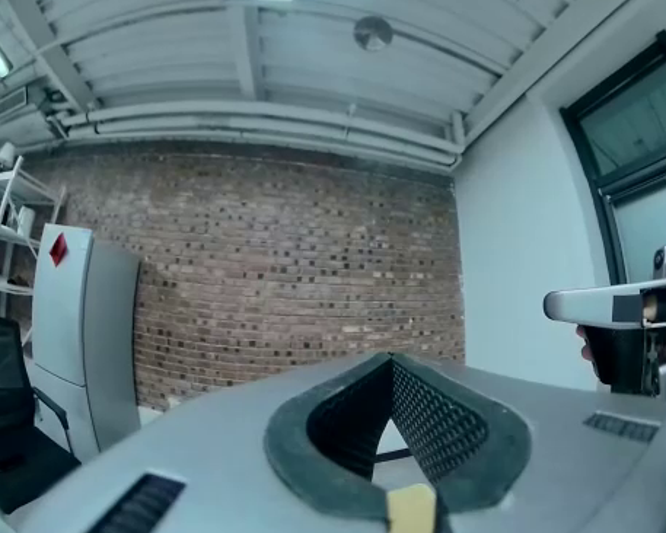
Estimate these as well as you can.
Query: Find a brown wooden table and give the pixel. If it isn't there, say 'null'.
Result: null
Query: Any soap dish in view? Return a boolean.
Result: false
Query: how far away is point [196, 309] from the camera in this shot
Result: That's 1.5 metres.
